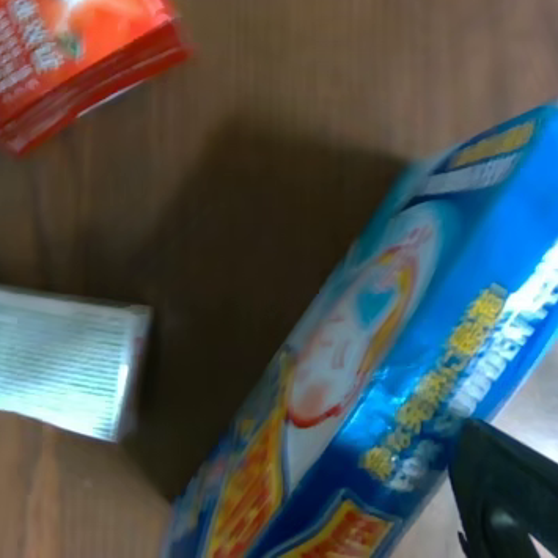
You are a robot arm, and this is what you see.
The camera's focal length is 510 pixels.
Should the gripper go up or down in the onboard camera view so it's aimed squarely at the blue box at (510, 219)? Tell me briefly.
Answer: Direction: up.
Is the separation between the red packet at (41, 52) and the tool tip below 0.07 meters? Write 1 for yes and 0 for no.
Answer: 0
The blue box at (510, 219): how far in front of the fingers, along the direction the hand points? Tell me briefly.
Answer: The blue box at (510, 219): 0.014 meters.
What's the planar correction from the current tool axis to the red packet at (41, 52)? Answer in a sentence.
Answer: Go 0.061 meters left and 0.068 meters up.
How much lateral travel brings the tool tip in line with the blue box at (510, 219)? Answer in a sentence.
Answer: It's 0.052 meters right.
